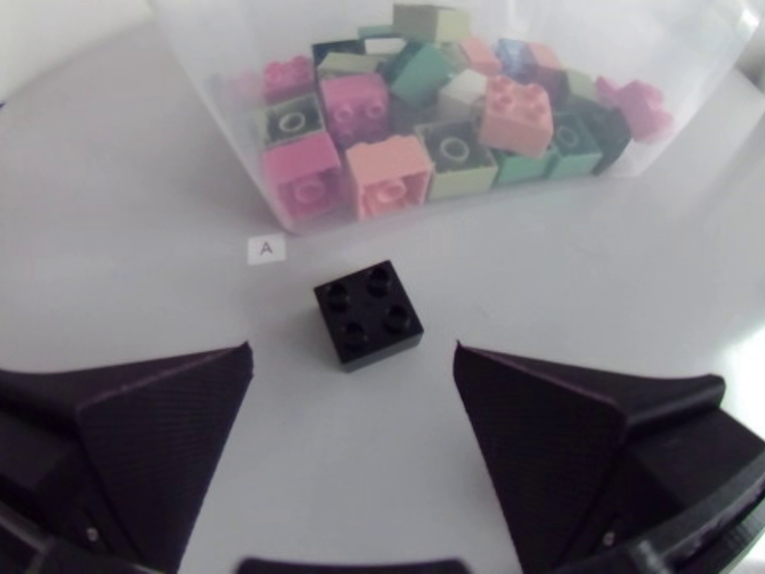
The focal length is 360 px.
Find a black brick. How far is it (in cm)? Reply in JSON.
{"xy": [370, 321], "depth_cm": 12.7}
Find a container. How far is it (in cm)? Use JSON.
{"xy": [241, 96], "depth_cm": 9.1}
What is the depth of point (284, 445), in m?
0.124
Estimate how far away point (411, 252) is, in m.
0.159
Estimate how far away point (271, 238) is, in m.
0.167
